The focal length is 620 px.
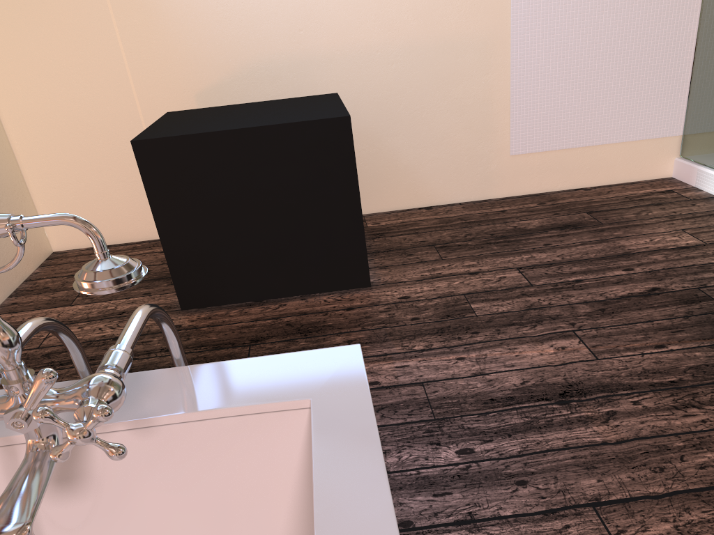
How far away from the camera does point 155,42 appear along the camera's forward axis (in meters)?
3.29

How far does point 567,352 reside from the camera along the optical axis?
2165 mm

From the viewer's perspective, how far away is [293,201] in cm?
260

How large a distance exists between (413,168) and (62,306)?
208cm

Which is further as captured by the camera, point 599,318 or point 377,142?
point 377,142

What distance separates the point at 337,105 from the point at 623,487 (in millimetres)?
1940

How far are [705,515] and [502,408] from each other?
2.00 feet

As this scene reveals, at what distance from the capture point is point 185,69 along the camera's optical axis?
132 inches

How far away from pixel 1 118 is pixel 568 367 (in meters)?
3.20

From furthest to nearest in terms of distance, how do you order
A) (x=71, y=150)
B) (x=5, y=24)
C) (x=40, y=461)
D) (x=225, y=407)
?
(x=71, y=150) > (x=5, y=24) > (x=225, y=407) > (x=40, y=461)

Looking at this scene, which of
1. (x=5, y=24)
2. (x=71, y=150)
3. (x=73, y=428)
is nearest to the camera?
(x=73, y=428)

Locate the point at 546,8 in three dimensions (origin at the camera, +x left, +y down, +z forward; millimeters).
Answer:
(-1041, -1564, 3396)

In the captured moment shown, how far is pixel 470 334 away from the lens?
7.69ft

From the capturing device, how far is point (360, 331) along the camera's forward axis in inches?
96.4

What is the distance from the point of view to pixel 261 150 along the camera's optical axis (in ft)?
8.16

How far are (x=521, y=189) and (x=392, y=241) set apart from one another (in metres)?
1.04

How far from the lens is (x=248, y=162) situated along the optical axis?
251 cm

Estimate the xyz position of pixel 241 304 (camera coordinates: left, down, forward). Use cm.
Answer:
(52, 5, 280)

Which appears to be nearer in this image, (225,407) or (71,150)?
(225,407)

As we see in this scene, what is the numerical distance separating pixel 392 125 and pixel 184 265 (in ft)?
5.16

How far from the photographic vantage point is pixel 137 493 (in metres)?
0.93

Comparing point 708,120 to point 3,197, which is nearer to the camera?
point 3,197

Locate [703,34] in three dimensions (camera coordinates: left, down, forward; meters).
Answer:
(-1.94, -1.44, 3.46)
